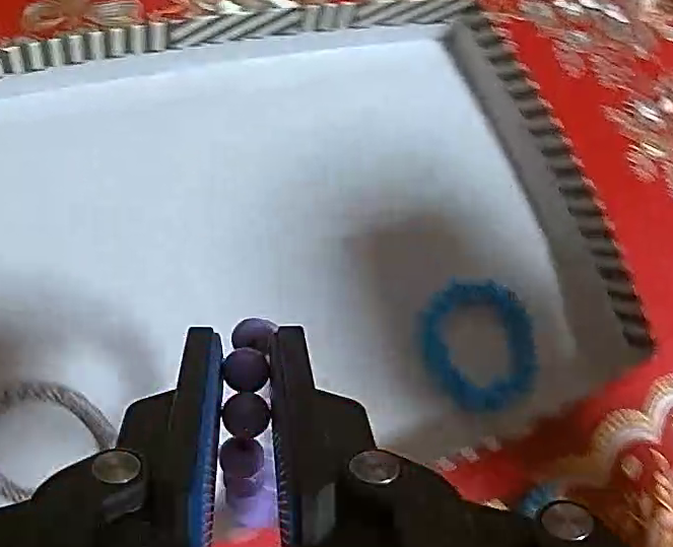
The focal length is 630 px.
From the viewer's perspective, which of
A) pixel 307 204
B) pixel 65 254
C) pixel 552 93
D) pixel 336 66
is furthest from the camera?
pixel 552 93

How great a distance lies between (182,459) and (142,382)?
169 mm

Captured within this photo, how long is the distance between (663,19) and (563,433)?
0.365m

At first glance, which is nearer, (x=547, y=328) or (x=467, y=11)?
(x=547, y=328)

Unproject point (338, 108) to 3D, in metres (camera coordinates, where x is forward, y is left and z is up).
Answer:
(0.322, -0.002, 0.087)

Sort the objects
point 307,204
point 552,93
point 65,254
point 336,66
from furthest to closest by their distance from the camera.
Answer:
point 552,93 → point 336,66 → point 307,204 → point 65,254

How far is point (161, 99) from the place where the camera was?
0.296 m

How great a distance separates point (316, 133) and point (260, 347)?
0.672ft

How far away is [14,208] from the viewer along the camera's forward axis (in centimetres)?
25.7

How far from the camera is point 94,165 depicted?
0.900ft

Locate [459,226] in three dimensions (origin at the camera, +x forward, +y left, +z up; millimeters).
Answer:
(316, -63, 23)

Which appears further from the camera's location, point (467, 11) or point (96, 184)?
point (467, 11)

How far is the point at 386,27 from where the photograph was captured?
336 mm

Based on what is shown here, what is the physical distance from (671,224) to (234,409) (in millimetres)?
345

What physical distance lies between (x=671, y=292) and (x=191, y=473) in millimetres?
343

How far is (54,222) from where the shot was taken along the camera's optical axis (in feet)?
0.851

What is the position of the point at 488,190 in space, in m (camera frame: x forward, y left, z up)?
(0.330, -0.083, 0.043)

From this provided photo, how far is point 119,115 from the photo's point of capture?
0.942 feet

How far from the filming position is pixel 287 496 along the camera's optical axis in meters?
0.086

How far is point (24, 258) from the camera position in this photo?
0.820 ft

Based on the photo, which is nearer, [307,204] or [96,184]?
[96,184]

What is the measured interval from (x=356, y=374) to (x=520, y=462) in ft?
0.302

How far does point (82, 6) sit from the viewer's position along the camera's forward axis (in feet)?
1.018
